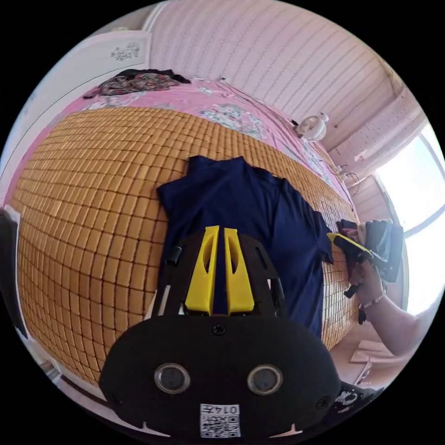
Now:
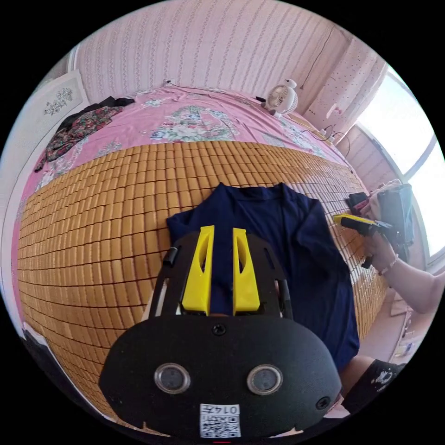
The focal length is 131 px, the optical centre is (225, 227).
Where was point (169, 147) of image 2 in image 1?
[211, 124]
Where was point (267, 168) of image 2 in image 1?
[277, 166]
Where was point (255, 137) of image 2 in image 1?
[276, 145]
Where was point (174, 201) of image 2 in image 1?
[203, 152]
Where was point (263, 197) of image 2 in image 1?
[268, 179]
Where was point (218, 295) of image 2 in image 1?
[212, 218]
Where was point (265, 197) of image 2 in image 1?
[269, 179]
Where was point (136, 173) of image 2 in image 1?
[182, 127]
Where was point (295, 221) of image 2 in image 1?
[287, 208]
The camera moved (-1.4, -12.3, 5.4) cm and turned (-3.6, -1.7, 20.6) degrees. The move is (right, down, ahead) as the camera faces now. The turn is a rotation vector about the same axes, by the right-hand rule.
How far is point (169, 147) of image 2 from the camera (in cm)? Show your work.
Same point in image 1: (211, 124)
Lens distortion: too large to triangulate
Depth ≈ 29.3 cm
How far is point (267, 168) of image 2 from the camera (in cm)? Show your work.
Same point in image 1: (277, 166)
Lens distortion: too large to triangulate
Depth ≈ 32.9 cm
